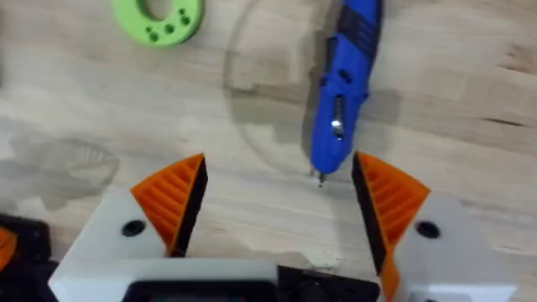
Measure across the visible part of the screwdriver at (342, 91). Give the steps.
Actual size ~ 5.2 cm
Edges: (318, 87), (367, 96)
Apparent size = sqrt((367 - 318)**2 + (96 - 87)**2) = 50 px
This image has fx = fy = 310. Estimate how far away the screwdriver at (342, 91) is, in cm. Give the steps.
Distance from the camera = focal length * actual size / apparent size = 310 * 5.2 / 50 = 32.2 cm
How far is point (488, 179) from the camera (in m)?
0.395
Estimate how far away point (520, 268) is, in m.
0.449
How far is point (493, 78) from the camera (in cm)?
34.6
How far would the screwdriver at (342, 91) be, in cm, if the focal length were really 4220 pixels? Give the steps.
Distance from the camera = focal length * actual size / apparent size = 4220 * 5.2 / 50 = 438.9 cm
